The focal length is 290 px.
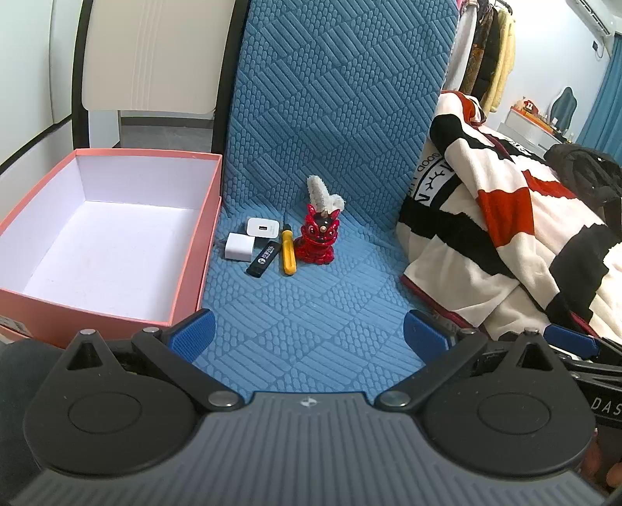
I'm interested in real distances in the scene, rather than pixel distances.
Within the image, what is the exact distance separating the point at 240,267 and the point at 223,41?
14.90 inches

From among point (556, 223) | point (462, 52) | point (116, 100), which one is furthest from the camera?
point (462, 52)

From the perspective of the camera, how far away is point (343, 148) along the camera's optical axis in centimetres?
52.2

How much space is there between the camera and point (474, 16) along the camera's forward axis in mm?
1071

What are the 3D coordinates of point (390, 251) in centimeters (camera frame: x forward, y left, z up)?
(57.5, -16.8, -1.9)

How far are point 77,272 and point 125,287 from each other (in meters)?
0.10

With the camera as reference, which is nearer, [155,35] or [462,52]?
[155,35]

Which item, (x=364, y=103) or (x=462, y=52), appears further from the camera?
(x=462, y=52)

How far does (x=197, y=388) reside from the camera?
0.06 metres

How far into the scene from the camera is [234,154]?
49.2cm

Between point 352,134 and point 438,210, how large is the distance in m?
0.21

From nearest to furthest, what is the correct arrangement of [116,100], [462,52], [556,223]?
[556,223] → [116,100] → [462,52]

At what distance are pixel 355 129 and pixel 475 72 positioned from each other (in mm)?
1342

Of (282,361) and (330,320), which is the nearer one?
(282,361)

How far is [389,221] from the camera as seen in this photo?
61.9cm

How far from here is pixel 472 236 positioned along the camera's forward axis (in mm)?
410

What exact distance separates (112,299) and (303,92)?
445 mm

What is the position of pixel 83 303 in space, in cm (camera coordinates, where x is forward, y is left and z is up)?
(32.9, 32.7, -9.0)

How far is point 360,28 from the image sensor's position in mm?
392

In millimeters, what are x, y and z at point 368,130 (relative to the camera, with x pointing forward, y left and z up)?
(502, -112, 203)

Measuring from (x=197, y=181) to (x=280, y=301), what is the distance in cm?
26.5

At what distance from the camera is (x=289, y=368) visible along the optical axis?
34.6 cm

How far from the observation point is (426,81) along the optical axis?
0.45 meters
